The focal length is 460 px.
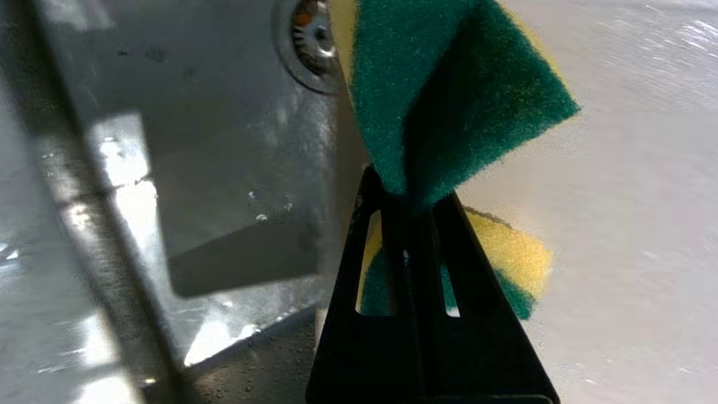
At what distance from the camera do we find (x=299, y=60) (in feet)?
1.550

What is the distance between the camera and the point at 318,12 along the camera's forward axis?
0.471 m

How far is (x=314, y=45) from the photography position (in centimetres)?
47.5

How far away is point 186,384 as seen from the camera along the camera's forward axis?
16.55 inches

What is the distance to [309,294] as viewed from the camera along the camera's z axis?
0.474 metres
